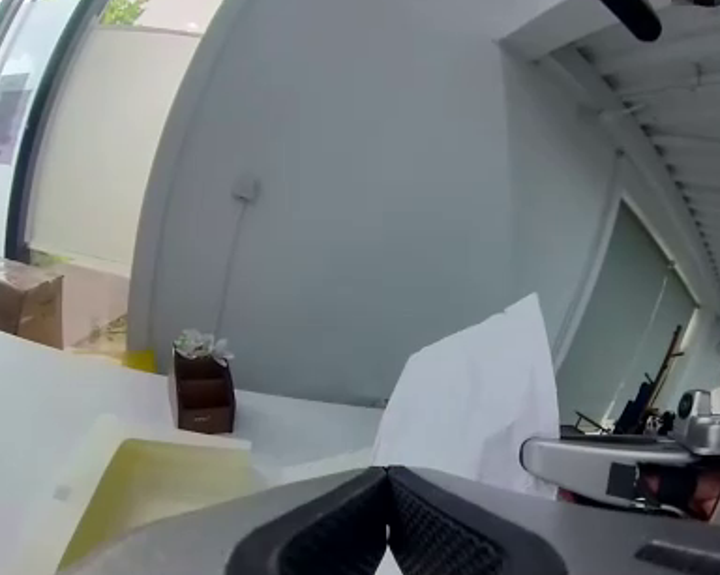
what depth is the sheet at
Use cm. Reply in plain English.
That's 19.0 centimetres.
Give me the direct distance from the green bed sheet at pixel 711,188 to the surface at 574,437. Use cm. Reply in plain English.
I can't see the green bed sheet here.
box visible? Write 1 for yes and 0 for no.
1
